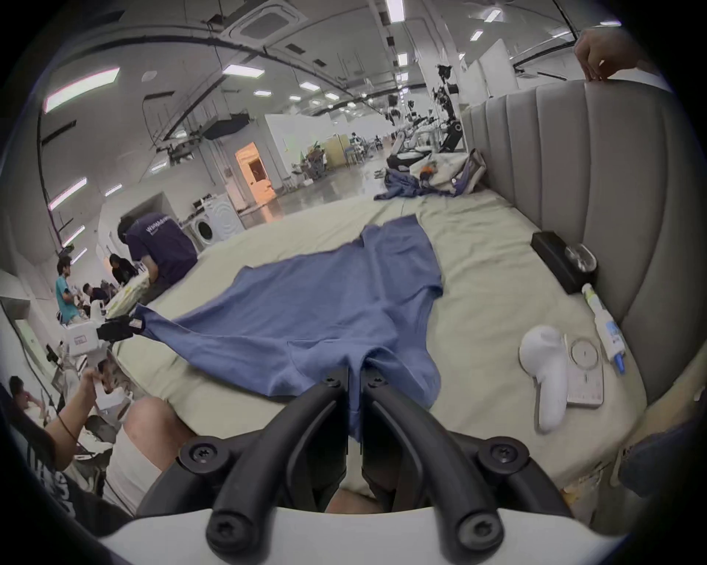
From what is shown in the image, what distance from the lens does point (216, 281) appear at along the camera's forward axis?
722mm

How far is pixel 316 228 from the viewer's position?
31.92 inches

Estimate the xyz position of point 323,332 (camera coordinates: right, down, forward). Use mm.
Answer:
(-49, 82, 337)

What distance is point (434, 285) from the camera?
1.112 feet

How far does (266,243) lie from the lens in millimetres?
882

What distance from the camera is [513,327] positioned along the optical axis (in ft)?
0.776

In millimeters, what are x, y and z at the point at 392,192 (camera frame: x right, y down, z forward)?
(173, -399, 860)

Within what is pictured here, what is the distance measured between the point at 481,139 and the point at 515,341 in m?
0.755

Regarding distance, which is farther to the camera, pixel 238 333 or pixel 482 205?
pixel 482 205

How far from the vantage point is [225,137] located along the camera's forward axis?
567.4cm

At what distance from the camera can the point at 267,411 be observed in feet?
0.819

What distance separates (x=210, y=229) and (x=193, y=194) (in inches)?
198.89

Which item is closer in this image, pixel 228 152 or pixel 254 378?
pixel 254 378

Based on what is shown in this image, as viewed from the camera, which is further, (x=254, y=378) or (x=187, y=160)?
(x=187, y=160)

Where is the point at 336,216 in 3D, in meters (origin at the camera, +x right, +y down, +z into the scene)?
(-0.071, -0.280, 0.857)

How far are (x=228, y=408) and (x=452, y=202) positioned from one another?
0.818 meters

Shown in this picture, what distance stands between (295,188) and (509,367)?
23.918ft

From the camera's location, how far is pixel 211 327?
17.52 inches

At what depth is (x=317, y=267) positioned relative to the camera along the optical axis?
52.6 cm

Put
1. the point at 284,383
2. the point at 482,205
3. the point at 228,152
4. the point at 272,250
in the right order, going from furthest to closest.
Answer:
1. the point at 228,152
2. the point at 272,250
3. the point at 482,205
4. the point at 284,383

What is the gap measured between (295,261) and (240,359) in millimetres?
354

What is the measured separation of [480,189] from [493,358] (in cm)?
70.6

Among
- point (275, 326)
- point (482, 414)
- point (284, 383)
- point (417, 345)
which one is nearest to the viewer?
point (482, 414)
